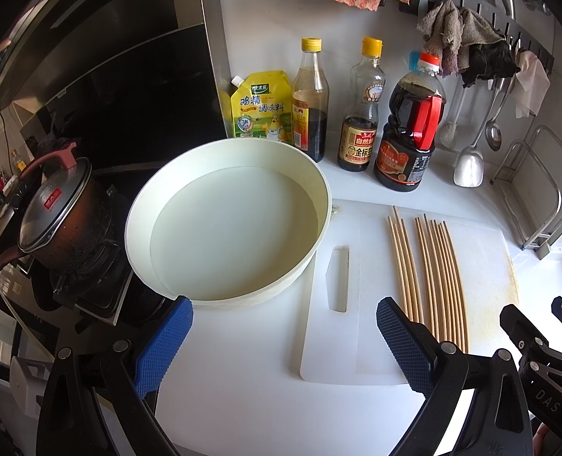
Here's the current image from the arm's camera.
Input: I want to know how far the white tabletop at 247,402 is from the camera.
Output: Roughly 204 millimetres
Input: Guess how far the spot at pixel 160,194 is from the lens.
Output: Roughly 349 millimetres
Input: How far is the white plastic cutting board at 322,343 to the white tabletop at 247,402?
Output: Roughly 114 millimetres
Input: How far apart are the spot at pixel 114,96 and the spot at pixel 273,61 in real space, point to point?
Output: Roughly 343 millimetres
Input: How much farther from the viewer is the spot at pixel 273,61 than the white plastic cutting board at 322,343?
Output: Roughly 116 millimetres
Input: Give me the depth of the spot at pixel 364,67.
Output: Roughly 276 millimetres
